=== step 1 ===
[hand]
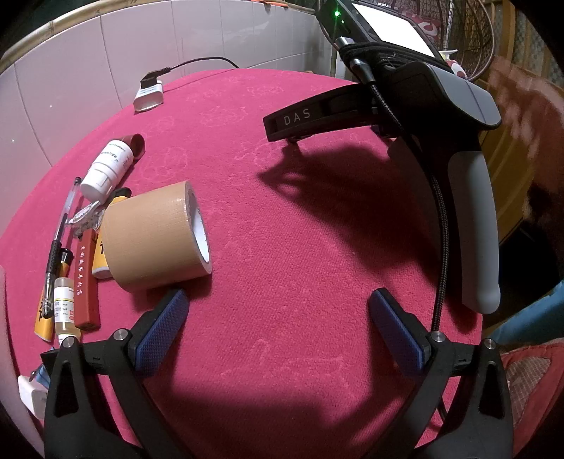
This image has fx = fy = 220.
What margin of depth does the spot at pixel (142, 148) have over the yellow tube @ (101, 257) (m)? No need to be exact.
I'd say 0.08 m.
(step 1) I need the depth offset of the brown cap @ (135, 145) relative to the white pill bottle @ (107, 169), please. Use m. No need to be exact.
About 0.04 m.
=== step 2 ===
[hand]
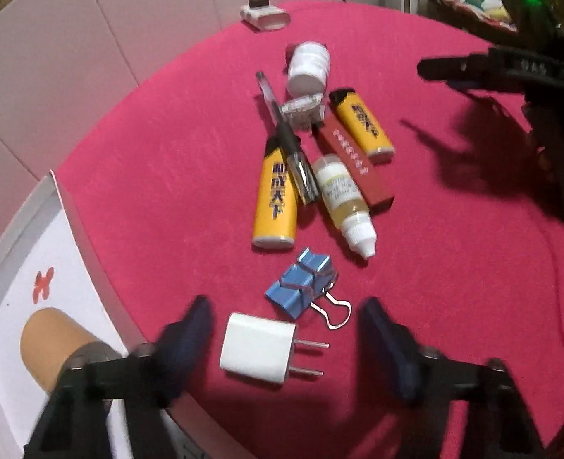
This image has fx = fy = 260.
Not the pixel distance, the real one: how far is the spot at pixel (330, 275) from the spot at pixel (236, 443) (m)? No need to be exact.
Just about 0.10 m.
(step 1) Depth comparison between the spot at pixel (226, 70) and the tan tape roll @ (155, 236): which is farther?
It's the spot at pixel (226, 70).
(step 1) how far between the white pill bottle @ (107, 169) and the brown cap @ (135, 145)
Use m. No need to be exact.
They're about 0.05 m apart.
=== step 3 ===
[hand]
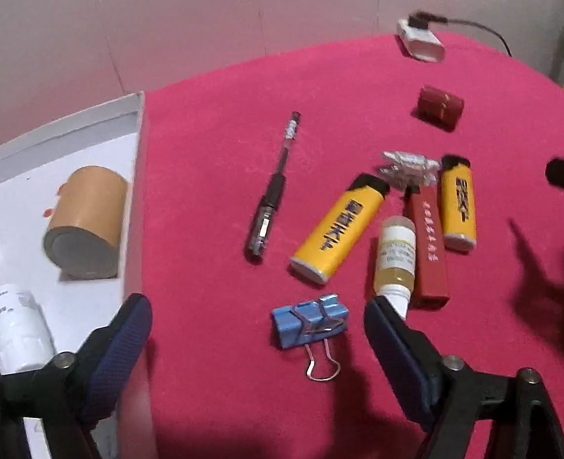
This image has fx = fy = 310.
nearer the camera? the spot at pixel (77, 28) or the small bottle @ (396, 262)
The small bottle @ (396, 262) is closer to the camera.
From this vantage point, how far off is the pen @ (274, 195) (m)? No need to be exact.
Estimated at 0.19 m.
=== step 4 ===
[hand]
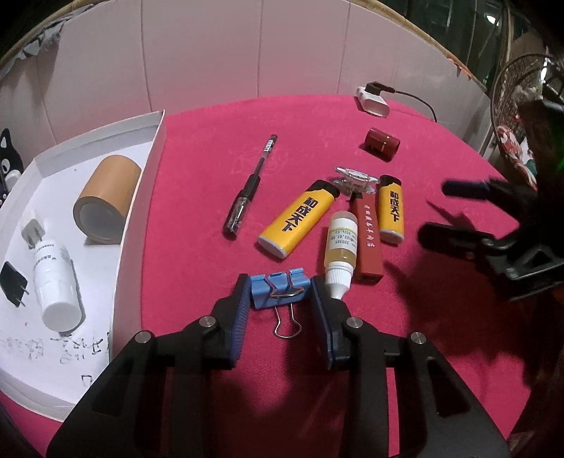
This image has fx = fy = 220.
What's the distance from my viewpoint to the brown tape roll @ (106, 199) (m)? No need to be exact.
Depth: 0.10 m.
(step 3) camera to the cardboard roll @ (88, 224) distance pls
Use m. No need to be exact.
Maybe 0.13 m.
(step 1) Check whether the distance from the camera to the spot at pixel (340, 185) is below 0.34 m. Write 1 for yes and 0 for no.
1
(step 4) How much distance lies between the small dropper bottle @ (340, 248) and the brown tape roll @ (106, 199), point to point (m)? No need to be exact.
Close to 0.15 m.
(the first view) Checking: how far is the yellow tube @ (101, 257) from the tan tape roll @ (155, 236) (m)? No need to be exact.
About 0.07 m.
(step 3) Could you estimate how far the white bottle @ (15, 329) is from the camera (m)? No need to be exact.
0.11 m, roughly.
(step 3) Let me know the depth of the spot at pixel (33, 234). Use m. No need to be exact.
0.19 m from the camera.
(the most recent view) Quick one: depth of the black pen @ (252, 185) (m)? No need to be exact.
Roughly 0.17 m from the viewpoint.
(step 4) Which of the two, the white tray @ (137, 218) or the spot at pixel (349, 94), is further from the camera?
Farther: the spot at pixel (349, 94)
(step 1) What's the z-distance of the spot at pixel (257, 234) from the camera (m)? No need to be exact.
Maybe 0.14 m.
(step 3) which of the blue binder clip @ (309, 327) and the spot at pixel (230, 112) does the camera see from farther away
the spot at pixel (230, 112)
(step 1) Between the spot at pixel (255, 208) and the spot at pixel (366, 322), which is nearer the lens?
Pretty sure it's the spot at pixel (366, 322).
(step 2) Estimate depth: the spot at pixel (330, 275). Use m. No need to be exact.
Roughly 0.12 m from the viewpoint.
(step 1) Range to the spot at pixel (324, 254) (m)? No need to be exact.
The spot at pixel (324, 254) sits about 0.13 m away.
